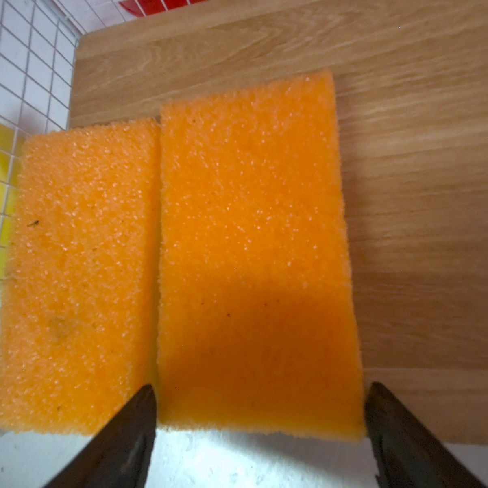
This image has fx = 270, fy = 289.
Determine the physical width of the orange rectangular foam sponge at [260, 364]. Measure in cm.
6.7 centimetres
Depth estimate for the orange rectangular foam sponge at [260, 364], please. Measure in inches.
3.5 inches
